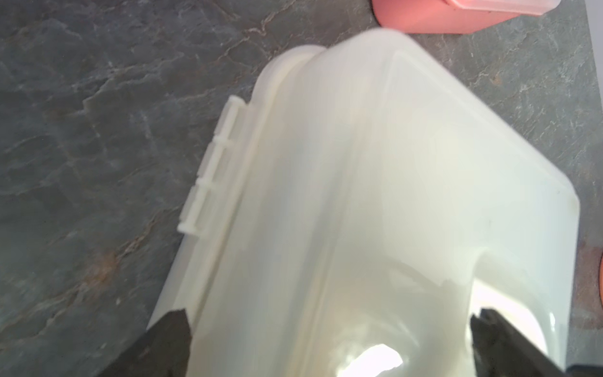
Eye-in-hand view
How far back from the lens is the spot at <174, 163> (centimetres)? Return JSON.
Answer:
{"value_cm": 18.0}
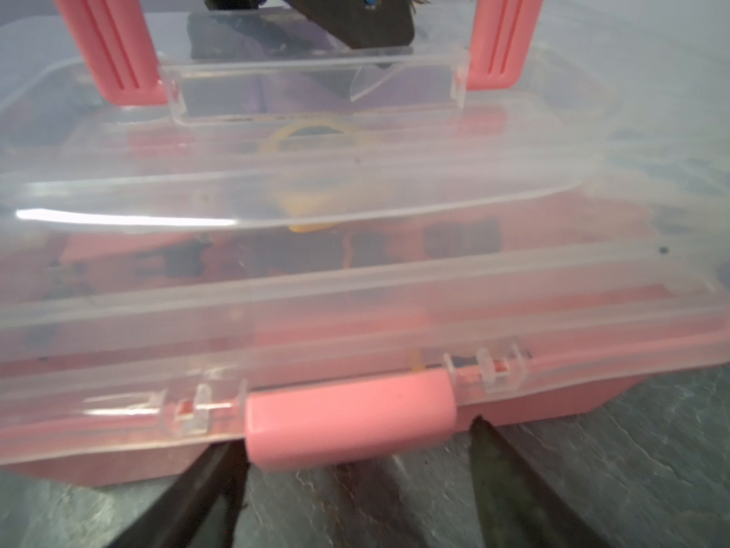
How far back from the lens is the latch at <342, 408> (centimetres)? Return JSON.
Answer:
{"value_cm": 7.2}
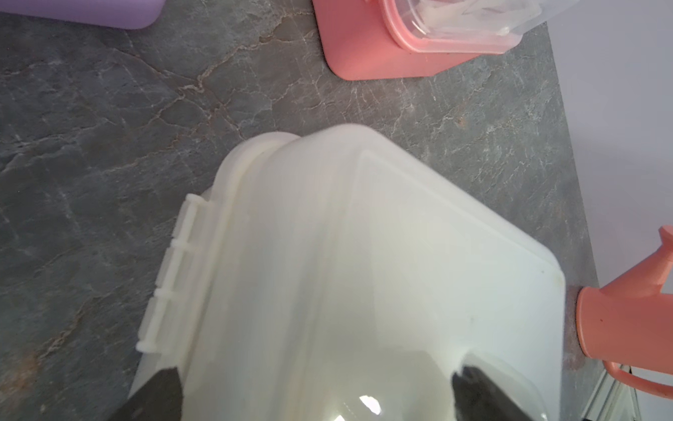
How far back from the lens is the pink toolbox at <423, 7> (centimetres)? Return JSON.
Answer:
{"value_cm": 19.4}
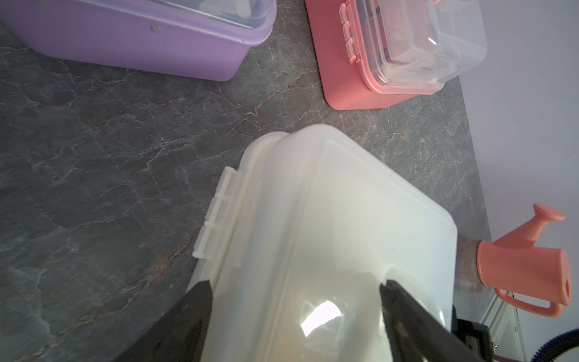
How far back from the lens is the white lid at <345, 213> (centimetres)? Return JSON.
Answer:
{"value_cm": 9.5}
